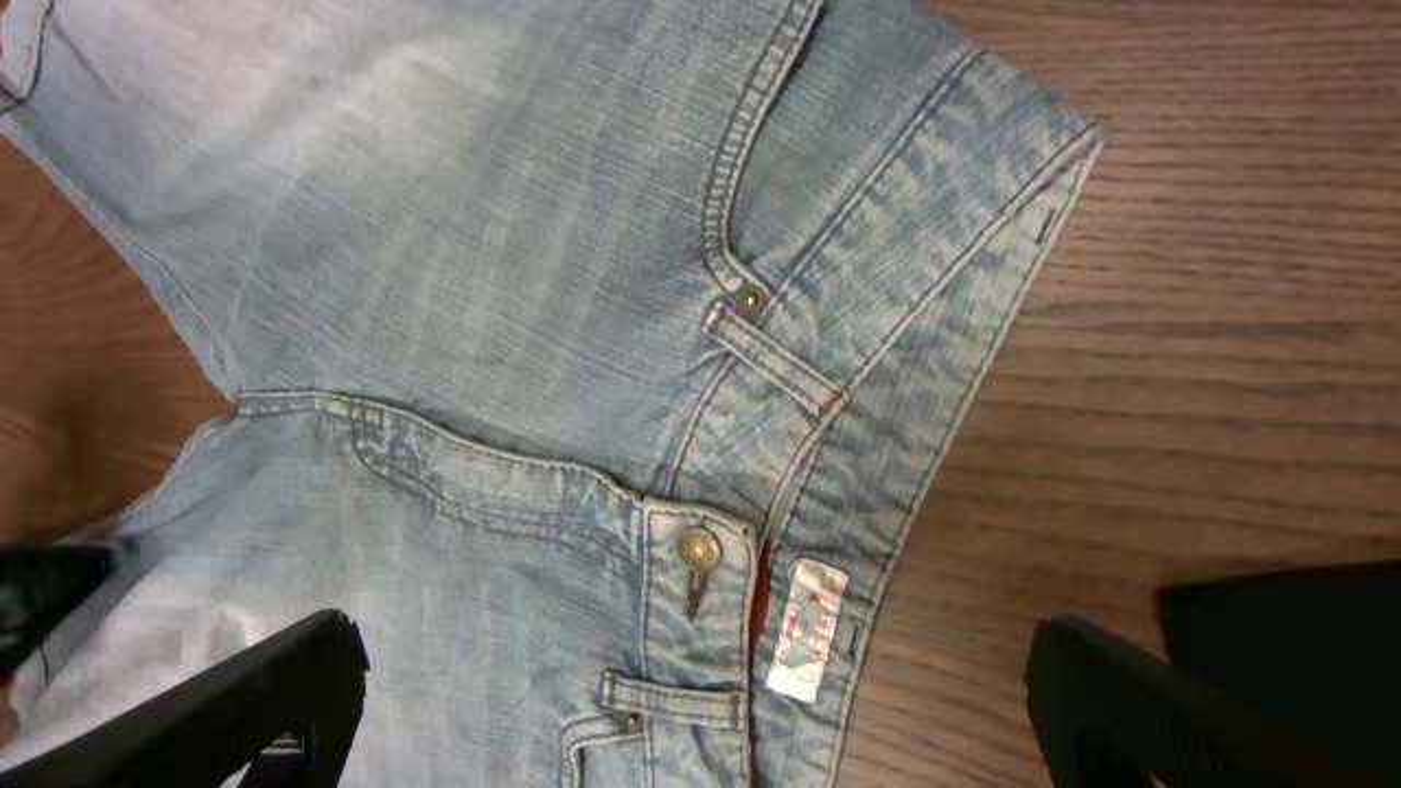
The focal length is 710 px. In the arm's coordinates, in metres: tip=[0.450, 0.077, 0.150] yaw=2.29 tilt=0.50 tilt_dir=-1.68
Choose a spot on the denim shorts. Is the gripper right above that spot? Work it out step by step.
Denim shorts: pixel (585, 259)
Going straight down, the gripper lands at: (854, 466)
Gap right in the picture ≈ -0.104 m
Gap up in the picture ≈ 0.072 m
Picture right, in the arm's axes = (cos(yaw), sin(yaw)) = (cos(2.29), sin(2.29)) = (-0.659, 0.752)
Picture up, in the arm's axes = (-sin(yaw), cos(yaw)) = (-0.752, -0.659)
Move = gap right × picture right + gap up × picture up = -0.104 × (-0.659, 0.752) + 0.072 × (-0.752, -0.659) = (0.014, -0.126) m
Target = tip + move = (0.450, 0.077) + (0.014, -0.126) = (0.464, -0.049) m
Distance to move = √(0.014² + (-0.126)²) = 0.127 m
Lined up (within 0.02 m)? 0.127 ≥ 0.02, so no
